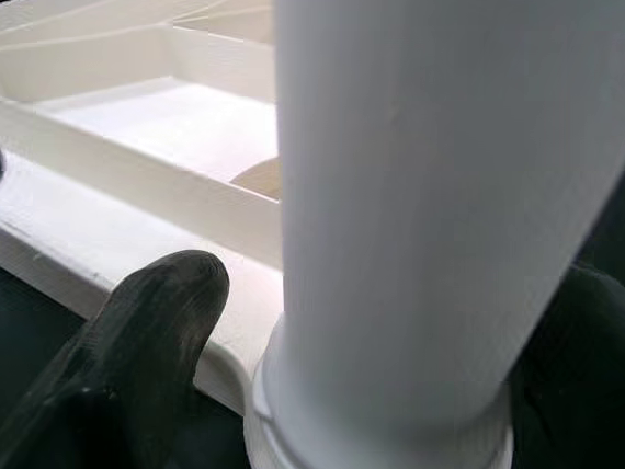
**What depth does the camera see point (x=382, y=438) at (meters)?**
It's about 0.068 metres away.

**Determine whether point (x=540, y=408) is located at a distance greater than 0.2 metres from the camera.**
No

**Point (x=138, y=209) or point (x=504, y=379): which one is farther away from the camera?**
Point (x=138, y=209) sits farther back.

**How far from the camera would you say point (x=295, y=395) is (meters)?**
Point (x=295, y=395) sits about 0.074 metres away.

